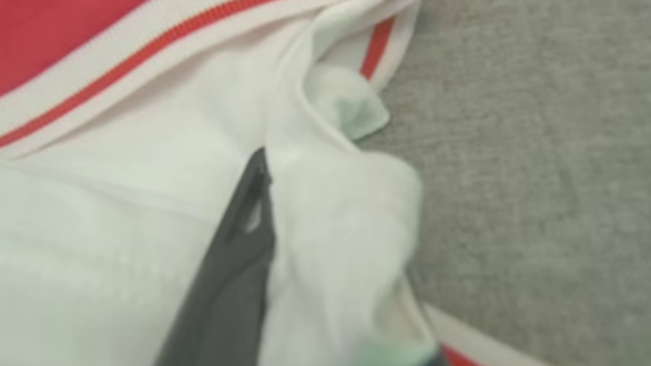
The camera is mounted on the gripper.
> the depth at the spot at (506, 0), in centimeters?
11.4 cm
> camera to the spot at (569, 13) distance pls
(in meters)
0.109 m
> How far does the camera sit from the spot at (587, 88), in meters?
0.101 m
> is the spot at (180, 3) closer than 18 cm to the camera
yes
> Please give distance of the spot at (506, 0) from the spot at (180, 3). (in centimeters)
6.8 cm
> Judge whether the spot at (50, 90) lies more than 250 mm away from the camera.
no
